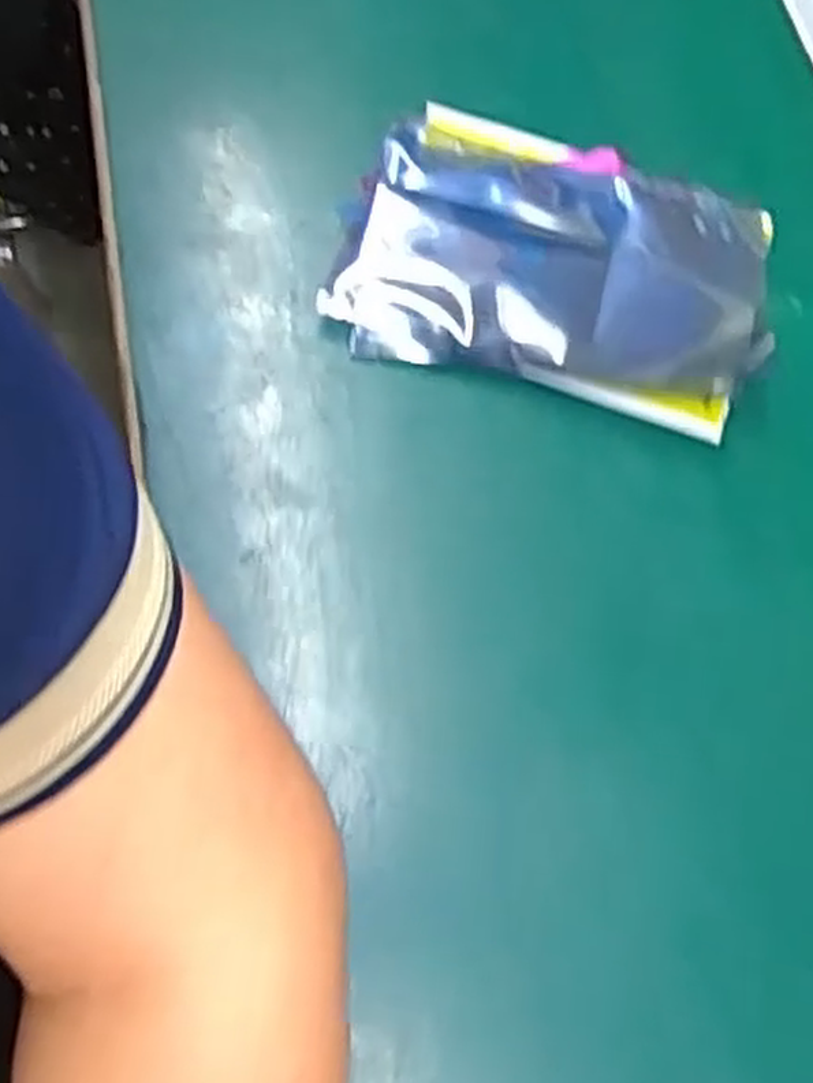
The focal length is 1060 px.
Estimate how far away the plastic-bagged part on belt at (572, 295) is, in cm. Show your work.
Edges: (345, 230), (773, 343)
Real span: about 16.2 cm
Span in pixels = sqrt((773 - 345)^2 + (343 - 230)^2) = 443 px
Distance from the camera = focal length * real span / span in pixels = 1060 * 16.2 / 443 = 38.8 cm
